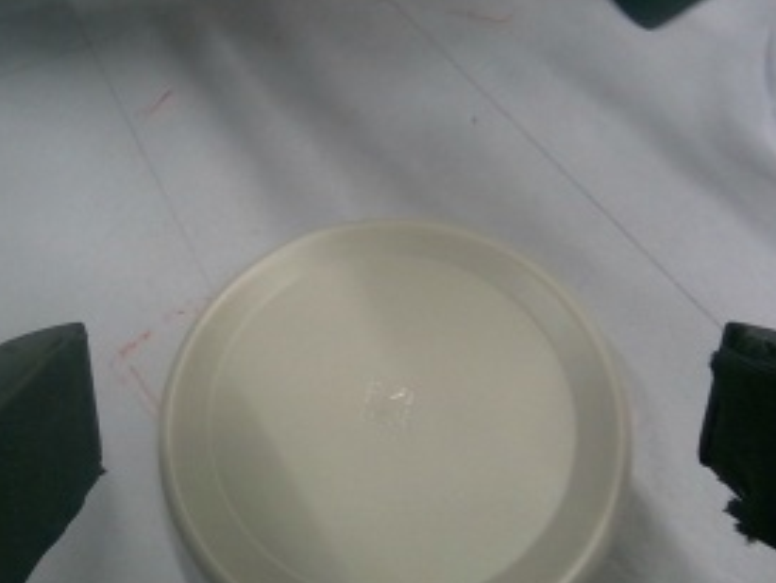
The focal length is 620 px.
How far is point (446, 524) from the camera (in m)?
0.114
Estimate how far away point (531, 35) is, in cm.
18.6
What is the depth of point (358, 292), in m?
0.140
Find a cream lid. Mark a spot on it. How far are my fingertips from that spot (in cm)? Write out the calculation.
Where the fingertips would meet: pixel (390, 344), depth ≈ 11.2 cm
Cream lid: pixel (395, 428), depth ≈ 12.4 cm
Forward = object depth − fingertip depth = 12.4 − 11.2 = 1.2 cm
Right of the fingertips ≈ 0.2 cm
Down from the fingertips ≈ 1.8 cm
Distance = √(forward² + right² + down²) = √(1.2² + 0.2² + 1.8²) = 2.2 cm
